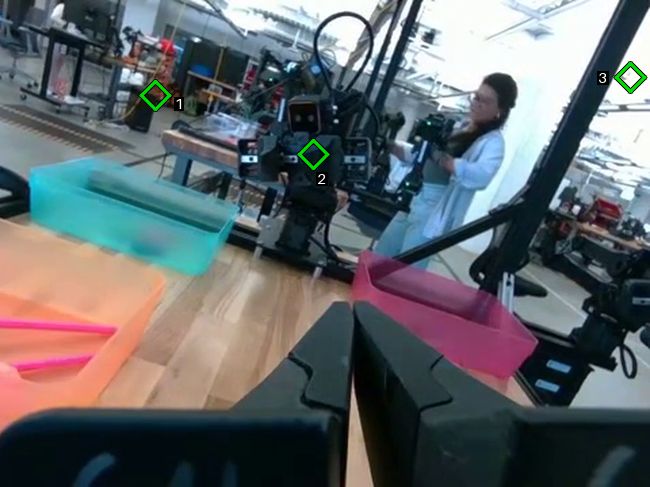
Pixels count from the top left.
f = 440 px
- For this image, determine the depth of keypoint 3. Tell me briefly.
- In camera coordinates, keypoint 3 has a depth of 404.2cm.
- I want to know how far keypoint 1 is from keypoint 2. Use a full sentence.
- The vector from keypoint 1 to keypoint 2 has a length of 426.6cm.
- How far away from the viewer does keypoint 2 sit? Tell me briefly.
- Judging by eye, keypoint 2 is 57.9cm from the camera.
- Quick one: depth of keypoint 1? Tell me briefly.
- In this image, the depth of keypoint 1 is roughly 427.6cm.
